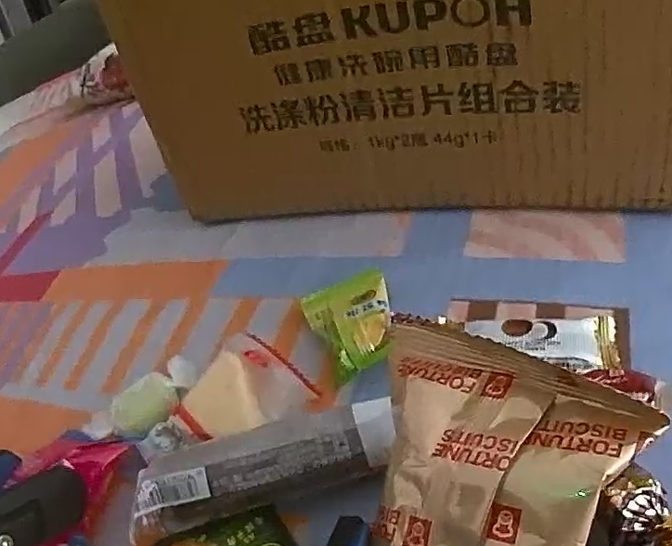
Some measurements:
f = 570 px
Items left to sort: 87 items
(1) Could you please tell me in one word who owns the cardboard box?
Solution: Unknown
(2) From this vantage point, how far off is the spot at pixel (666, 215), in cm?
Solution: 20.0 cm
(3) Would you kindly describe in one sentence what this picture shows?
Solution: A cardboard box with Chinese writing stands behind an assortment of packaged snacks and other small items on a multicoloured patterned cloth.
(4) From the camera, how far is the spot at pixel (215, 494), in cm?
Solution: 14.1 cm
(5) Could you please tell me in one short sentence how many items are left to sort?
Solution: There are 87 items left to sort.
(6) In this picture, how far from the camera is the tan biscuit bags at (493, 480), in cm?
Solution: 9.5 cm
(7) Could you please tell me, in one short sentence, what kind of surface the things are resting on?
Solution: They are resting on a surface covered with a colourful patterned cloth.
